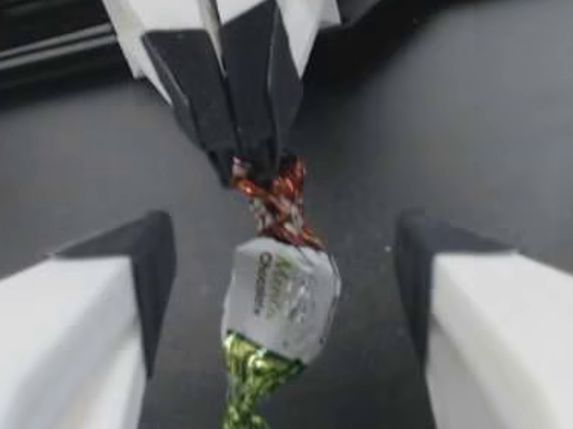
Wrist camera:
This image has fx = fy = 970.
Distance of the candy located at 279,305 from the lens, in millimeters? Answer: around 163 millimetres
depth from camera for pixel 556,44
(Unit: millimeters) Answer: around 550 millimetres
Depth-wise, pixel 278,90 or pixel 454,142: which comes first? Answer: pixel 278,90
